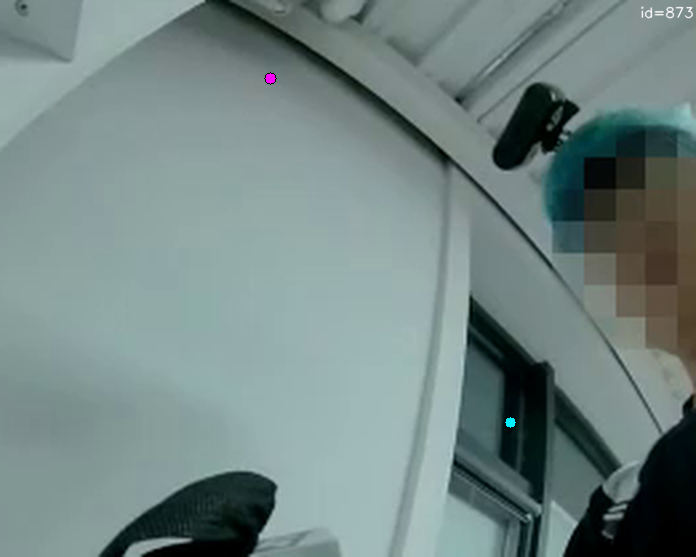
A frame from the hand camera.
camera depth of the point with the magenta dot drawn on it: 1.15 meters.
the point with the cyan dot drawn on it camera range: 1.82 meters.
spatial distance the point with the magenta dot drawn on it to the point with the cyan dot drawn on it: 1.67 meters.
